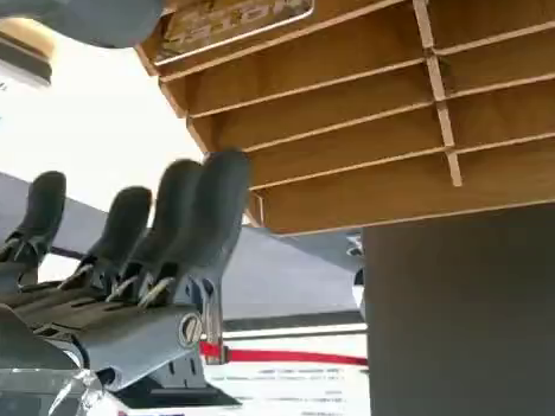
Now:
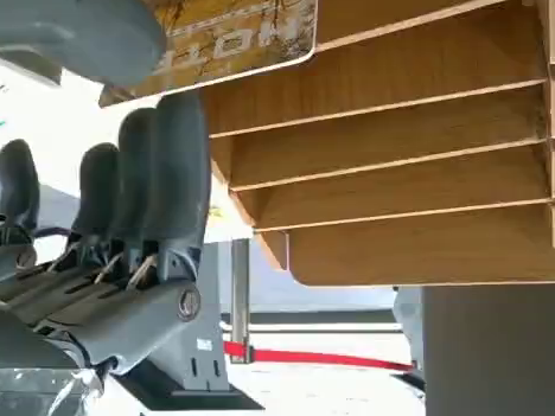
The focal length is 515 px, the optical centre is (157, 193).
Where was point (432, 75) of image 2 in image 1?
[352, 57]
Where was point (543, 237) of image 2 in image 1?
[446, 180]
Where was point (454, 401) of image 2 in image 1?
[393, 324]
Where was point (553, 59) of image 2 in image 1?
[425, 44]
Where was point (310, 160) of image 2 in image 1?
[270, 128]
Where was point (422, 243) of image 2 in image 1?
[359, 193]
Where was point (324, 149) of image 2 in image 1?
[280, 119]
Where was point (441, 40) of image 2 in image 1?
[358, 33]
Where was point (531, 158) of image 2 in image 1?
[429, 118]
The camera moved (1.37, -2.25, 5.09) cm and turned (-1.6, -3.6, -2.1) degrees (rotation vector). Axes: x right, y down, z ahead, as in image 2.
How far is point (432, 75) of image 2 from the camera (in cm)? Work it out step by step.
Match in image 1: (352, 57)
Lens distortion: small
Corrected for the turn = (352, 57) rotated by (1.6, 3.6, 2.1) degrees = (397, 46)
Shift in x = 397 - 432 = -35 px
Pixels from centre = 397 - 157 = 240 px
Depth = (focal length × move right - pixels from centre × move ahead) / shift = (515 × 1.37 - 240 × 5.09) / (-35) = (705.55 - 1221.6) / (-35) = -516.05 / (-35) = 14.7 cm
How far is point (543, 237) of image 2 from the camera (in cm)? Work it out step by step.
Match in image 1: (446, 180)
Lens distortion: too large to triangulate
Depth by eye ≈ 17.7 cm
